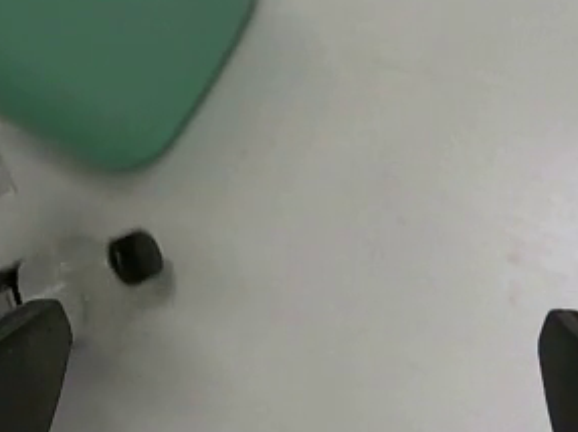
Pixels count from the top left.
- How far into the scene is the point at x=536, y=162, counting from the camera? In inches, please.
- 16.0 in
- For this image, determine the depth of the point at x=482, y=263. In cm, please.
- 40.0 cm
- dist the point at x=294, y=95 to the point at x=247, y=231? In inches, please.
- 3.5 in
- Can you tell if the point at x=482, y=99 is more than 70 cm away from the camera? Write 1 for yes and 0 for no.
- 0
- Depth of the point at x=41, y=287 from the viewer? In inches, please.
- 18.8 in
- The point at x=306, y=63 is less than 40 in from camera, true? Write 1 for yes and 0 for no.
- 1
